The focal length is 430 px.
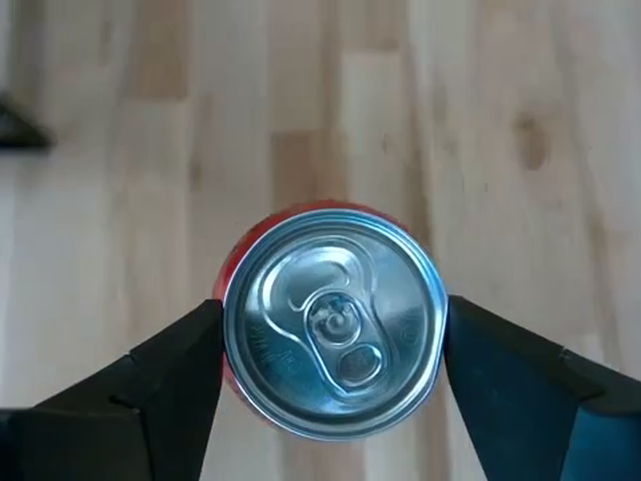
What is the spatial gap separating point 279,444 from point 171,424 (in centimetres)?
15.8

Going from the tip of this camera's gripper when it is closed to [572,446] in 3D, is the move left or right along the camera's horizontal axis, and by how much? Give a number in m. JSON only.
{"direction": "right", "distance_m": 0.033}

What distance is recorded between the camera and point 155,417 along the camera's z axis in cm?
6.3

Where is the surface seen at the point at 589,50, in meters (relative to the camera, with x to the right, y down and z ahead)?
(0.162, -0.115, 0.271)

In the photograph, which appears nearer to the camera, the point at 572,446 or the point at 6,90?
the point at 572,446

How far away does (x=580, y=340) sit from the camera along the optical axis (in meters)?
0.238

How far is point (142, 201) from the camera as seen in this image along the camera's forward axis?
22.3cm

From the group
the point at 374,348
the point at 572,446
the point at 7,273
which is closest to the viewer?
the point at 572,446

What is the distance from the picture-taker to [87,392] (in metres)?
0.059

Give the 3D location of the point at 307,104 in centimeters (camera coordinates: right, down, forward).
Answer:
(-0.8, -7.6, 24.3)

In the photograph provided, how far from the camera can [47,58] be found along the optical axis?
23.0 centimetres

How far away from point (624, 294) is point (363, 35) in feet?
0.676

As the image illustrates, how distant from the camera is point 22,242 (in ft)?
0.695

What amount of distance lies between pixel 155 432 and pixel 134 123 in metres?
0.205

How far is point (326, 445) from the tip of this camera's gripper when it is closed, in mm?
131

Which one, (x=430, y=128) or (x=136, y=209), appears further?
(x=430, y=128)

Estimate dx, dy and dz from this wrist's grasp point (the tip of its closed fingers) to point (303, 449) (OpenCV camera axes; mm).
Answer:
(-12, 83, 102)

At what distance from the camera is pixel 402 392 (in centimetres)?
10.1

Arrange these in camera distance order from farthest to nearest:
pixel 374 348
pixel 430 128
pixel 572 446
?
pixel 430 128 → pixel 374 348 → pixel 572 446

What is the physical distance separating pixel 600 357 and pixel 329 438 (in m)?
0.203

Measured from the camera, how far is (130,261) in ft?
0.711

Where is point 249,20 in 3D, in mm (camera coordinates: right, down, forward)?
(-42, -127, 248)

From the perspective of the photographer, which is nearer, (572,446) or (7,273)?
(572,446)

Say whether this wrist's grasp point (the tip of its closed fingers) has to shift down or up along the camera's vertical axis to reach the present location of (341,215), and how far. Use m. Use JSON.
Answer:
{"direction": "up", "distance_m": 0.026}

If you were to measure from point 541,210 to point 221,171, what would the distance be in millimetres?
179

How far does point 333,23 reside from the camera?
25.4cm

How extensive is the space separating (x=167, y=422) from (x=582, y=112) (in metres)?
0.284
